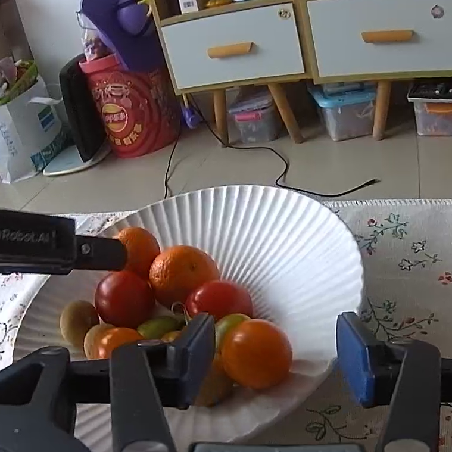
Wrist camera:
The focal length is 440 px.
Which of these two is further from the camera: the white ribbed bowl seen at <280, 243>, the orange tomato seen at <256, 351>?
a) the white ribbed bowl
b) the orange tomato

a

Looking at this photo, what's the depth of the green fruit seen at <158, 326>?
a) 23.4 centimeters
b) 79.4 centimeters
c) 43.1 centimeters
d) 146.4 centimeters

a

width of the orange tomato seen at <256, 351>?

3.0 centimeters

